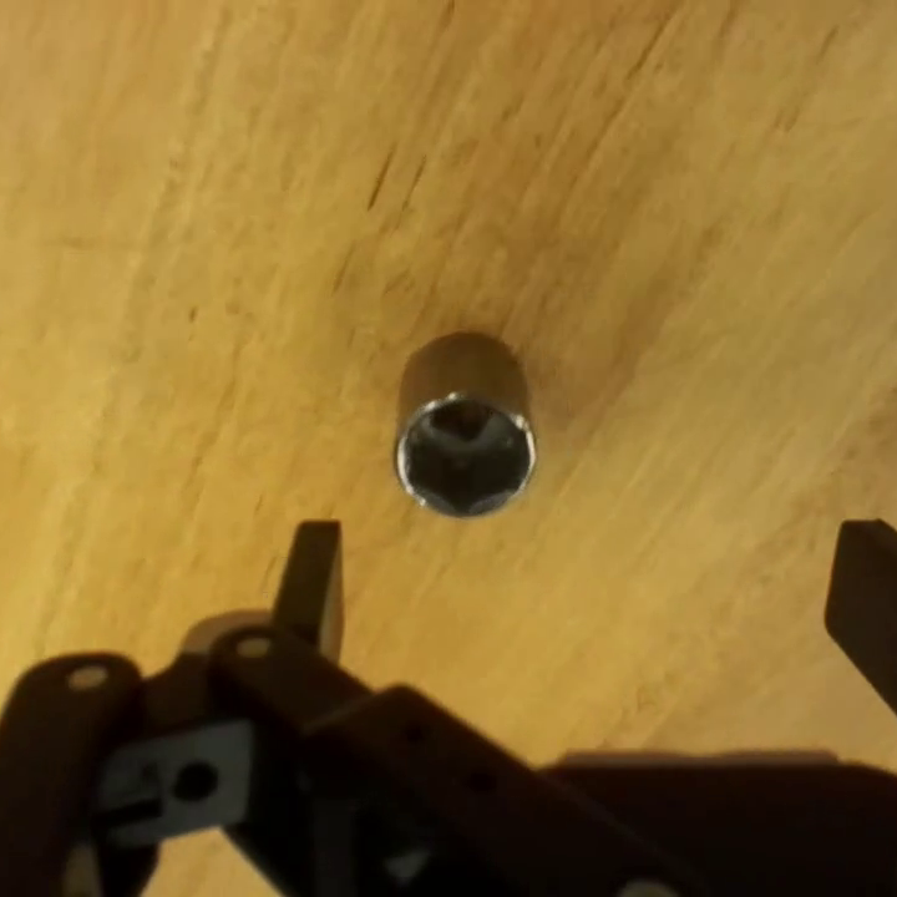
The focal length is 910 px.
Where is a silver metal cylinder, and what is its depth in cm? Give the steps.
Location: (462, 437)
Opposite edges: (465, 333), (465, 516)
Size in the image = 516 - 333 = 183 px
True size: about 3.9 cm
Depth = focal length * true size / size in the image = 910 * 3.9 / 183 = 19.4 cm
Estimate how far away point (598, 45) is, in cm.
16.8
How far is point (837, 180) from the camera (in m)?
0.179
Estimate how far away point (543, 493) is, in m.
0.214
